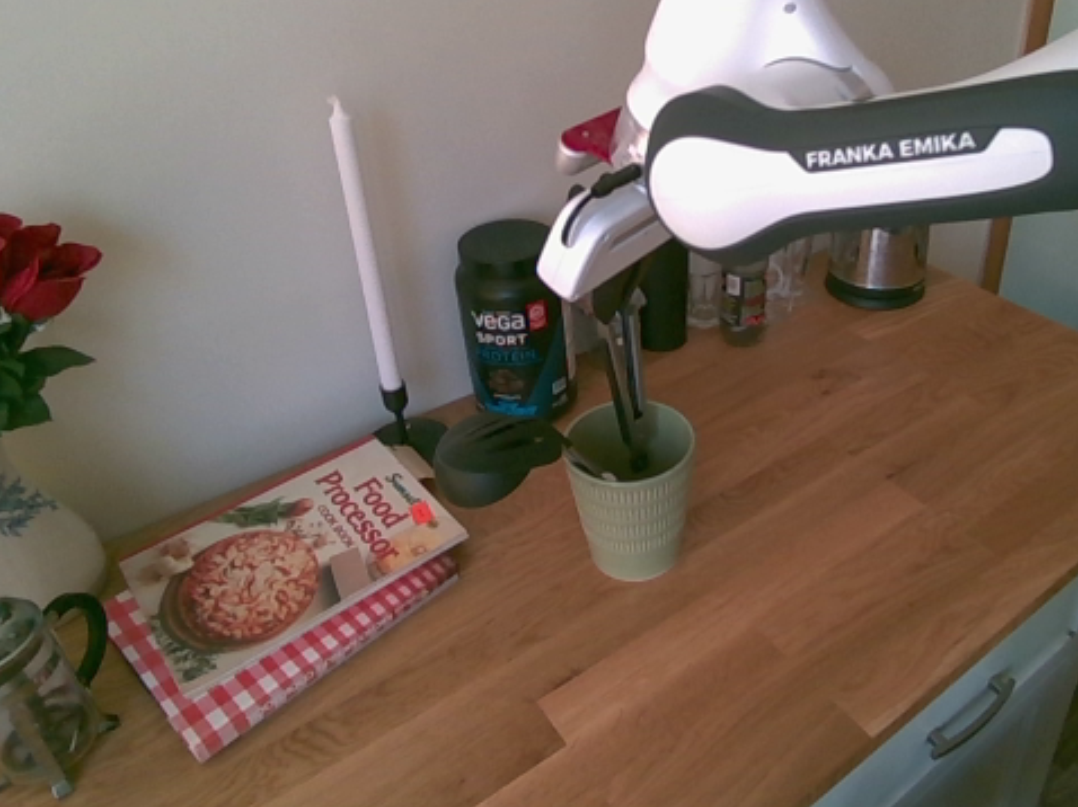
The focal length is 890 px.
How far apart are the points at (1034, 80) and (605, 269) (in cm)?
34.4
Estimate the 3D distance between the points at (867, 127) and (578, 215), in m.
0.230
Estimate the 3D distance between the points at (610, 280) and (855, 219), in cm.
31.9
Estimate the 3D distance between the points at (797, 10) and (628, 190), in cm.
17.3
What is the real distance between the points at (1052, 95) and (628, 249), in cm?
34.6
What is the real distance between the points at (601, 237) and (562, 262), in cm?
3.7
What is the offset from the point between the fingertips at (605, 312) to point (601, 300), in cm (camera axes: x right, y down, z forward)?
-0.2, -1.0, -2.2
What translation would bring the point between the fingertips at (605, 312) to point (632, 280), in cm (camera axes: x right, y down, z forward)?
2.5, -2.7, -4.0
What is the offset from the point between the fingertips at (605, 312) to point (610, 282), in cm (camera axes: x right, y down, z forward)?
0.7, -2.5, -5.0
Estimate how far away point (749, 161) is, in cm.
46.4
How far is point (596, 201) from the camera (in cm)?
60.0
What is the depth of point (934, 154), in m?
0.416
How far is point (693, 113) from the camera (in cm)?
48.5
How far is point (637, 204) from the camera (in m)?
0.629
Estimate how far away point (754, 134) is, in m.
0.462
